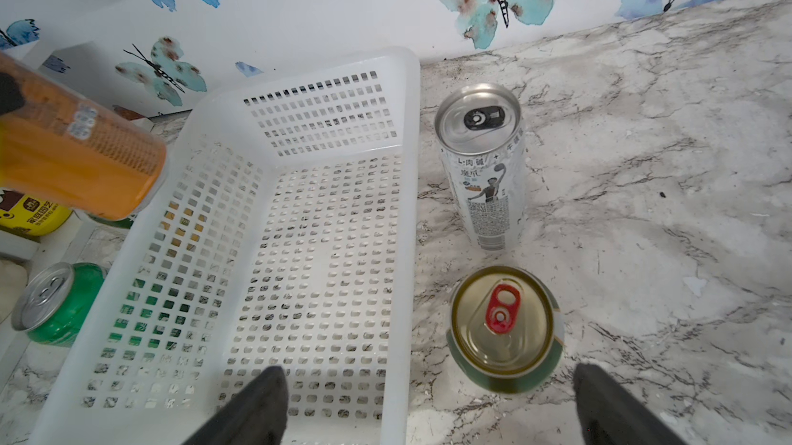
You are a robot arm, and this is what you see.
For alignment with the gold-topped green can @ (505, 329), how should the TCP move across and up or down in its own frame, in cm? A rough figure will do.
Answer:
Shift 4 centimeters right and 4 centimeters down.
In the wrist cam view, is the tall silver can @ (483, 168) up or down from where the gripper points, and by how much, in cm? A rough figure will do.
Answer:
2 centimeters up.
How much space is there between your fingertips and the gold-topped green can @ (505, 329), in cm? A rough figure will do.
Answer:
I'd put it at 8 centimeters.
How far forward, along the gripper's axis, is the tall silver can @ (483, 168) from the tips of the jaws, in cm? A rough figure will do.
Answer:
Around 12 centimeters forward.
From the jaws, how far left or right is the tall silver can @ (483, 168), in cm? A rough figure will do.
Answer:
Best guess: 3 centimeters right.
